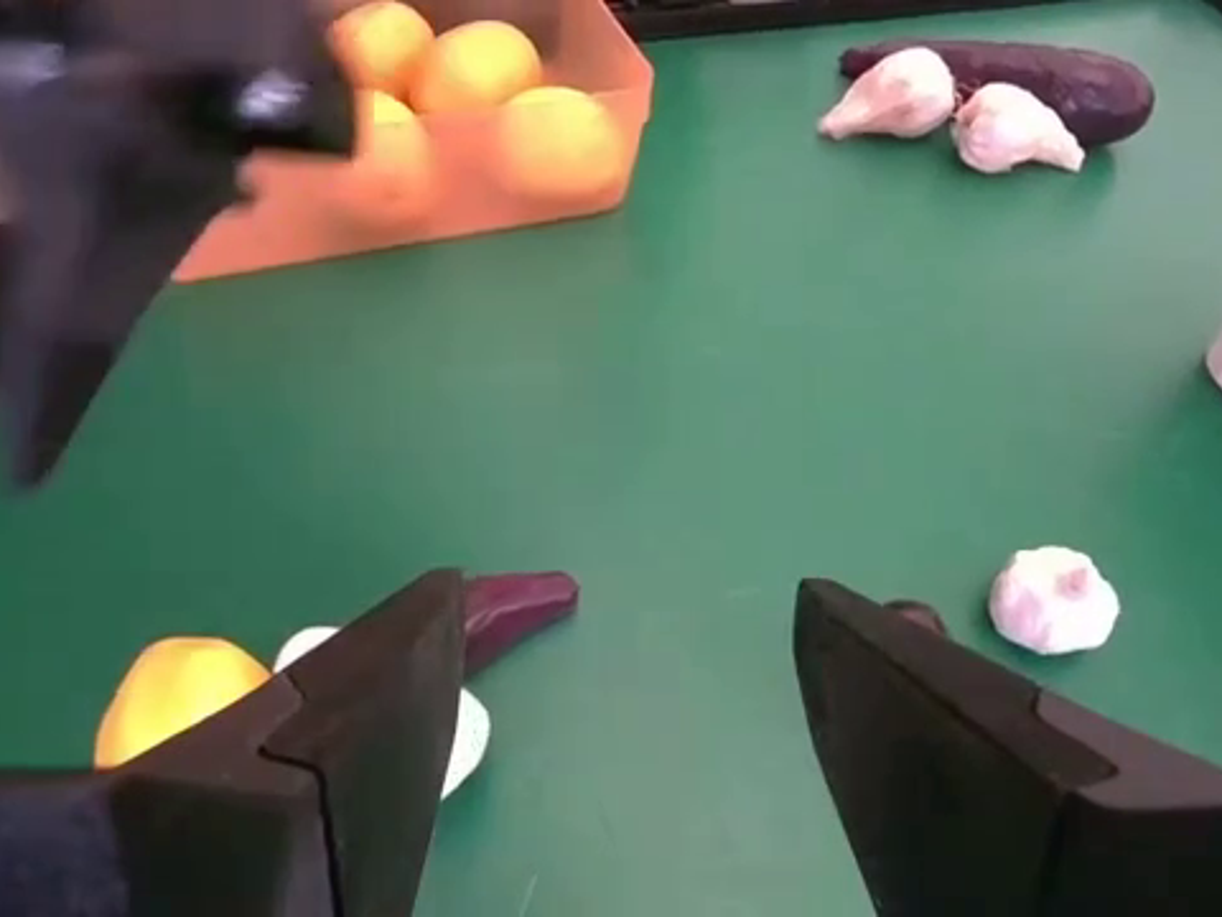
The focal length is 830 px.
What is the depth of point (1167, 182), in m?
0.42
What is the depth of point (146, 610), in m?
0.28
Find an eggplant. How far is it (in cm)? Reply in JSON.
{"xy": [1098, 90], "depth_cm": 41.8}
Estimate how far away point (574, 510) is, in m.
0.30
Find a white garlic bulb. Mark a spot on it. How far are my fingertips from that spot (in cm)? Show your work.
Where the fingertips would meet: pixel (638, 603), depth ≈ 10.9 cm
White garlic bulb: pixel (894, 103), depth ≈ 43.0 cm
Ahead = object depth - fingertip depth = 43.0 - 10.9 = 32.1 cm
Right of the fingertips ≈ 16.6 cm
Down from the fingertips ≈ -20.7 cm
Distance = √(ahead² + right² + down²) = √(32.1² + 16.6² + (-20.7)²) = 41.6 cm
